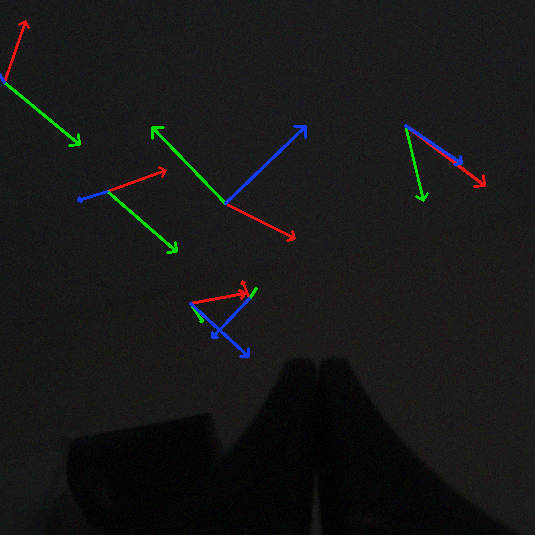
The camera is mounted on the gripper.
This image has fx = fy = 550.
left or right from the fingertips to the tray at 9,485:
left
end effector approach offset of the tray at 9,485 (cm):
25.1
